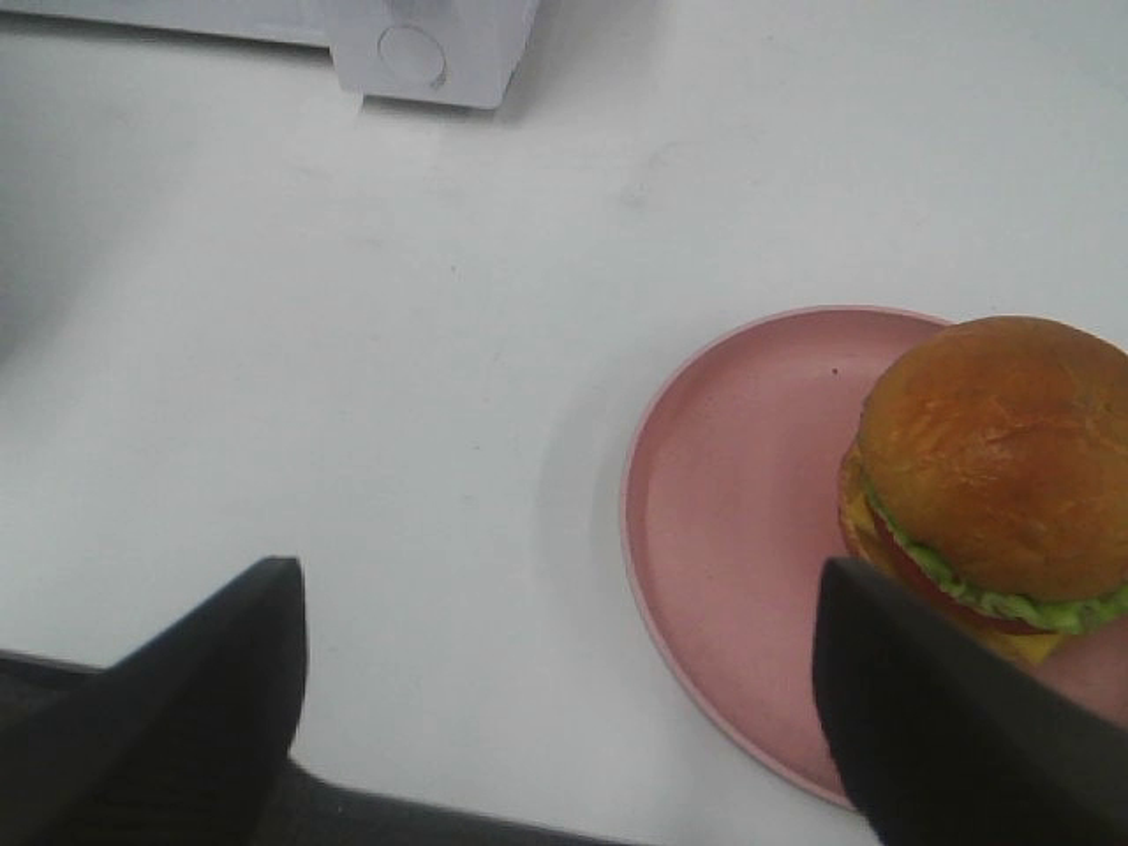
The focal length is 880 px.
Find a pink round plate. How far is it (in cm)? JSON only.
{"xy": [730, 497], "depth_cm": 37.2}
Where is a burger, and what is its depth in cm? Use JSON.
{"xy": [984, 471], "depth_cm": 27.9}
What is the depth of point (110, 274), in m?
0.452
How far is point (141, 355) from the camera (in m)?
0.424
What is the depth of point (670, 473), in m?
0.376
